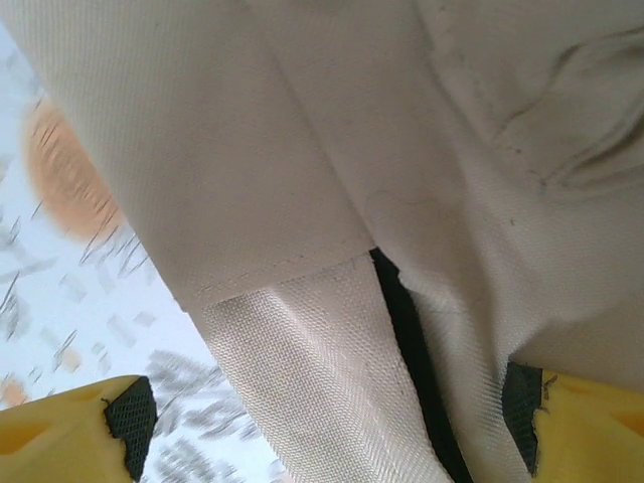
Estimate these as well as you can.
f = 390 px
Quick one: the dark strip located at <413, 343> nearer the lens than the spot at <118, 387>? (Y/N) N
